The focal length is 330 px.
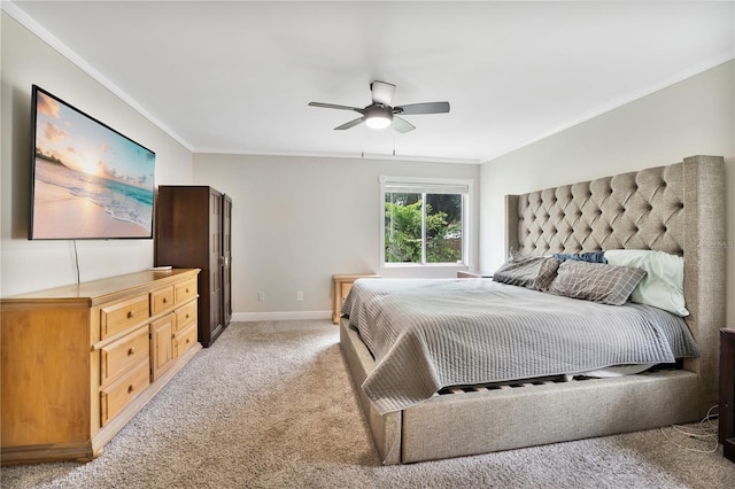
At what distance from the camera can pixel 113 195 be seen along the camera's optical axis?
242cm

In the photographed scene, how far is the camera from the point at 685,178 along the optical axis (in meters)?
2.09

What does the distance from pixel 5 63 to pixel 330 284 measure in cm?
358

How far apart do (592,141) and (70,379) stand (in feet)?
13.7

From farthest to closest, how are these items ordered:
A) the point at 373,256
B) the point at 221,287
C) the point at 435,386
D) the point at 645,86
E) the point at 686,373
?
1. the point at 373,256
2. the point at 221,287
3. the point at 645,86
4. the point at 686,373
5. the point at 435,386

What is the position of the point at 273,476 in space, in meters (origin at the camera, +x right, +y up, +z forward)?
(-0.45, -1.12, 1.56)

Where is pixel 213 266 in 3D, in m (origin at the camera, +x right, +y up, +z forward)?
(-1.66, -0.24, 3.50)

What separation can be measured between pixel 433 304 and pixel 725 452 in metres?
1.66

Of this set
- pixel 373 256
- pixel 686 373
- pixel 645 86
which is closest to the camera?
pixel 686 373

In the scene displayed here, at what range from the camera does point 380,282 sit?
3209 mm

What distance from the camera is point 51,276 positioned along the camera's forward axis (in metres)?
1.96

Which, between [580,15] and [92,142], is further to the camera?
[92,142]

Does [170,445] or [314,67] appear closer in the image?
[170,445]

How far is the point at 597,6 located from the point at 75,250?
11.1 ft

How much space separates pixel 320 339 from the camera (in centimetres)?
369

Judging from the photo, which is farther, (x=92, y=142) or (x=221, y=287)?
(x=221, y=287)

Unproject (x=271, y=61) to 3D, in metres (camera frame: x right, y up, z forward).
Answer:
(-0.65, 1.25, 2.22)

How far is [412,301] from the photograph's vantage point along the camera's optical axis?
2.29m

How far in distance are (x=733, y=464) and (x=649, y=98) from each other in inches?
95.7

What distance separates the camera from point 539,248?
11.9ft

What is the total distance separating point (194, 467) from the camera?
5.35 ft

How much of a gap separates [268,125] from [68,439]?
116 inches

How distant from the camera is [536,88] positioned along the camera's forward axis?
2.61 metres
